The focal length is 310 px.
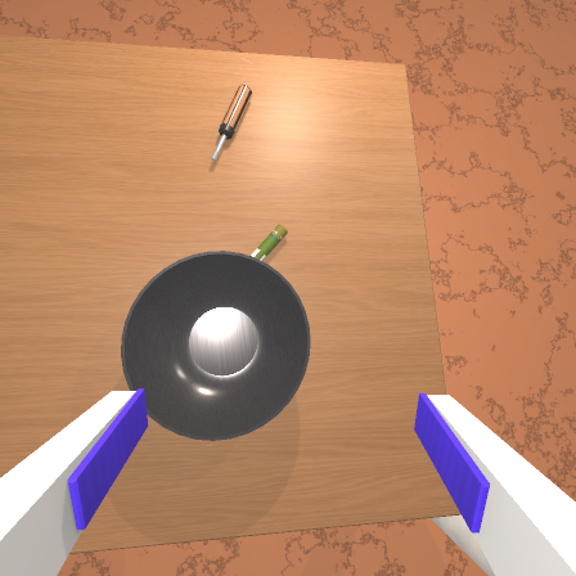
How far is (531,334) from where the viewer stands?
118.1cm

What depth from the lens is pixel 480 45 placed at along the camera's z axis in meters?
1.407

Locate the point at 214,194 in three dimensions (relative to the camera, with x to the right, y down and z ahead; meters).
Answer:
(-0.087, -0.110, 0.365)

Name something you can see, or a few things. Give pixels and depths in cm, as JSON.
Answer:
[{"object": "bowl", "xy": [216, 345], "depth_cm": 33.2}, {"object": "screwdriver", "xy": [233, 116], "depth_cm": 36.6}, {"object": "battery", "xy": [270, 243], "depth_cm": 34.7}]

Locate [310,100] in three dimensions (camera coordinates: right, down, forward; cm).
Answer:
(2.9, -24.4, 40.1)

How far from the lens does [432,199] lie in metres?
1.239

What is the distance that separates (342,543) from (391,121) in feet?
3.829

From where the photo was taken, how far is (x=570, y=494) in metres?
1.093

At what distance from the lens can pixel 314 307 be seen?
0.354 meters

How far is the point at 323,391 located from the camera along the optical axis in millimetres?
339

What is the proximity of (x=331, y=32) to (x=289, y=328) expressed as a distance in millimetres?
1545

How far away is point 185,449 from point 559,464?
4.565ft

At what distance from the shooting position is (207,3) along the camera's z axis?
129.2 centimetres

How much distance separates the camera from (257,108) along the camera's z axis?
0.391 m
